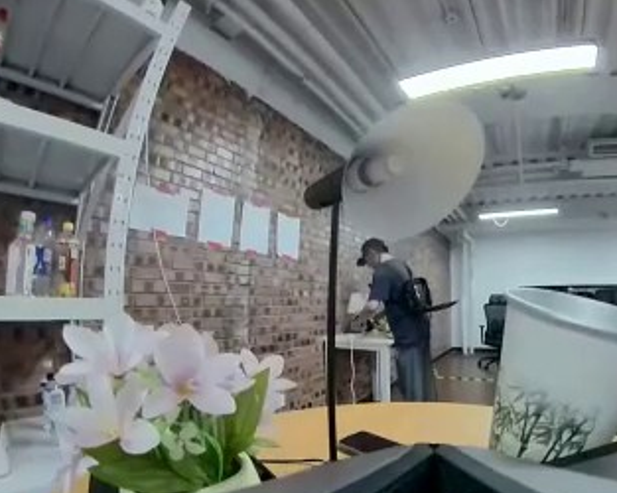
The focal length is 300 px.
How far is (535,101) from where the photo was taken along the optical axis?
1.882 meters

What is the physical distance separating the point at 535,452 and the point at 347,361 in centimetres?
254.5

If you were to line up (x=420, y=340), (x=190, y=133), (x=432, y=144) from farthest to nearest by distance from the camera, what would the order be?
(x=420, y=340)
(x=190, y=133)
(x=432, y=144)

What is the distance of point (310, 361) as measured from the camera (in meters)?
2.130

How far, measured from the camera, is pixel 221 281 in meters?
1.719

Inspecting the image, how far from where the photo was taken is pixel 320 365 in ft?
7.235

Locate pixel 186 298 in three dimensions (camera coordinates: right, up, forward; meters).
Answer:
(-0.621, -0.243, 1.549)

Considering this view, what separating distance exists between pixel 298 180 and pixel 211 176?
71.3 cm

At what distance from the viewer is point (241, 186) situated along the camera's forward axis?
6.201ft

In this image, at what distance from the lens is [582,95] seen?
1611 mm

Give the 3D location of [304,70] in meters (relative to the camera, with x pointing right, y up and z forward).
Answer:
(-0.088, 1.169, 1.963)

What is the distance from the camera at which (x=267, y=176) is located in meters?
2.048

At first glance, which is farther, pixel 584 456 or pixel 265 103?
pixel 265 103

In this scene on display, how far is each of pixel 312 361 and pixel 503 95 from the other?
232.1cm

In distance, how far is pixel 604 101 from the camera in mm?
1513

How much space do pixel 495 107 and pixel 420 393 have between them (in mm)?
2465

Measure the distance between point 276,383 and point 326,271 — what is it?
212.7 centimetres

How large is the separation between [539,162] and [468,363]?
3.098 meters

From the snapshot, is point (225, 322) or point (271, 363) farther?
point (225, 322)

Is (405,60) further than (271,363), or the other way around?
(405,60)

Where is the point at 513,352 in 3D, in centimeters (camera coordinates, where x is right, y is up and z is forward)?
(7.2, -3.8, 8.5)

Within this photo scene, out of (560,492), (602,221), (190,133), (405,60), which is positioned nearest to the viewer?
(560,492)

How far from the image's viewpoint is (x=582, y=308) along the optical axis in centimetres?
10.4
